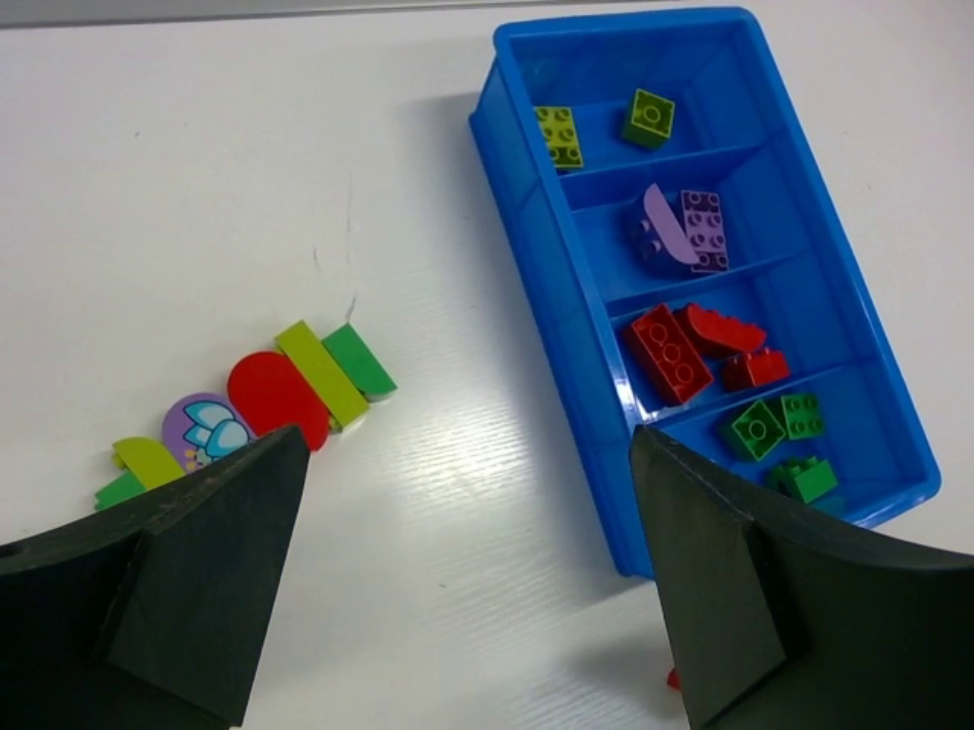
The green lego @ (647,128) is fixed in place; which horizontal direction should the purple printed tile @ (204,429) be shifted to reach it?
right

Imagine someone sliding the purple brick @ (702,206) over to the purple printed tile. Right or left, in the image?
left

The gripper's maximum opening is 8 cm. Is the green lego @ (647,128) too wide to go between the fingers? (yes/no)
no

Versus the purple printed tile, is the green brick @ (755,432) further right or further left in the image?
right

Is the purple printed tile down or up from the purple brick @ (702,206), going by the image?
down

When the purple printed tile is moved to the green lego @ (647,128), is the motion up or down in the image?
up

